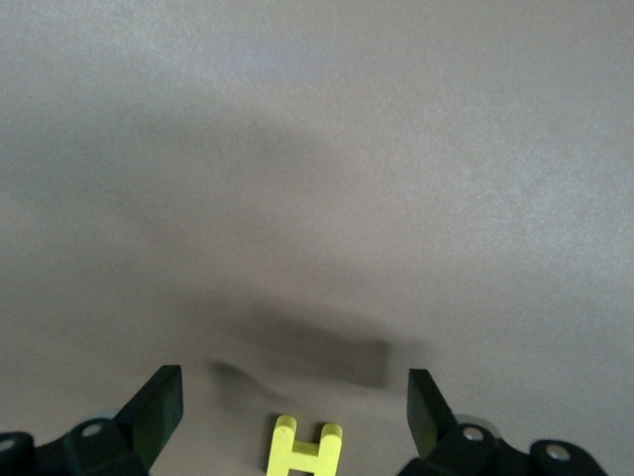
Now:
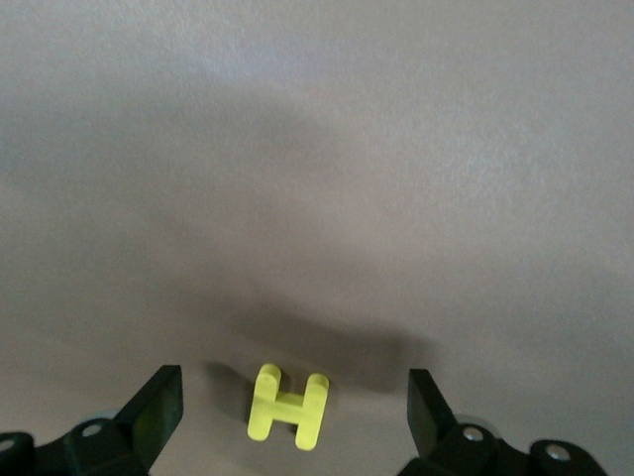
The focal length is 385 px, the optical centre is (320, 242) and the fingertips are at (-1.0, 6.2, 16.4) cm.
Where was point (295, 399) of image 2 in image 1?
[310, 448]
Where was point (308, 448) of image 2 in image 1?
out of view
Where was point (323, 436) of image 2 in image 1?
out of view
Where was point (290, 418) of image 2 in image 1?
[306, 468]
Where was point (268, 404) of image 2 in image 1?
[285, 454]
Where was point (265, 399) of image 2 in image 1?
[283, 449]
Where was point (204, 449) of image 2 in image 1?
out of view
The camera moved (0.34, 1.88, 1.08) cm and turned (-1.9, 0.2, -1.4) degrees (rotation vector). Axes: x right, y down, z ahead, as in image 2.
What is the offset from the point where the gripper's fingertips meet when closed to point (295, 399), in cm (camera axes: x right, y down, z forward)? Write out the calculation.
Same point in image 1: (310, 448)
Lens distortion: small
With the camera's turn undone = (310, 448) rotated by (1.9, -0.2, 1.4) degrees = (304, 432)
Disparity in y = 432 − 399 = 33 px
Pixels from centre = 432 − 242 = 190 px
Depth = (focal length × move down − pixels from centre × move ahead) ÷ disparity = (385 × 1.88 − 190 × 1.08) ÷ 33 = (723.8 − 205.2) ÷ 33 = 518.6 ÷ 33 = 15.7 cm
Right of the camera = (x − centre x) × depth ÷ focal length = (295 − 320) × 15.7 ÷ 385 = -1.0 cm
Down from the camera = (y − centre y) × depth ÷ focal length = (399 − 242) × 15.7 ÷ 385 = 6.4 cm
From the fingertips = (right, down, depth) − fingertips = (-1.0, 6.4, 15.7) − (-1.0, 6.2, 16.4) = (0.0, 0.2, -0.7) cm
Between the fingers? yes
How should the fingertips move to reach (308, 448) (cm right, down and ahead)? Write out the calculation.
Same point in image 1: out of view, so can't triangulate
Estimated depth ≈ 15.6 cm
Right of the camera = (x − centre x) × depth ÷ focal length = (308 − 320) × 15.6 ÷ 385 = -0.5 cm
Down from the camera = (y − centre y) × depth ÷ focal length = (448 − 242) × 15.6 ÷ 385 = 8.3 cm
From the fingertips = (right, down, depth) − fingertips = (-0.5, 8.3, 15.6) − (-1.0, 6.2, 16.4) = (0.5, 2.1, -0.8) cm
Between the fingers? no
